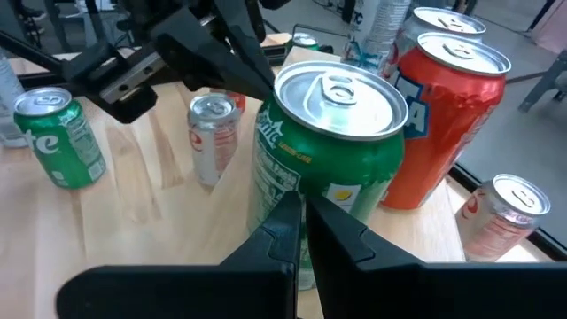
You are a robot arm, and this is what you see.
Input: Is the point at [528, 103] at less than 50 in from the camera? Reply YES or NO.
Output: NO.
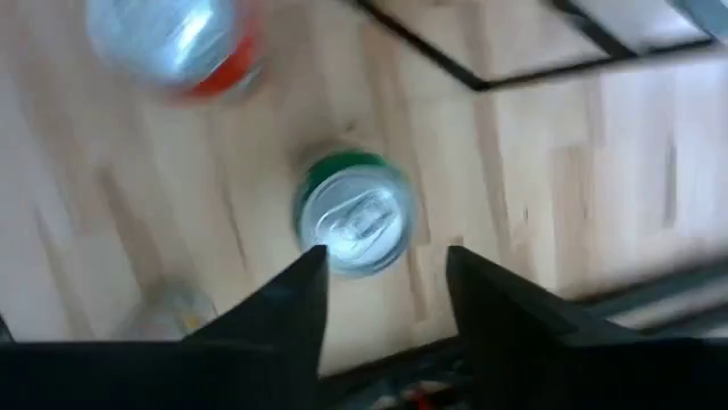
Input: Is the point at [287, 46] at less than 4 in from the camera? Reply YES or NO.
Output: NO.
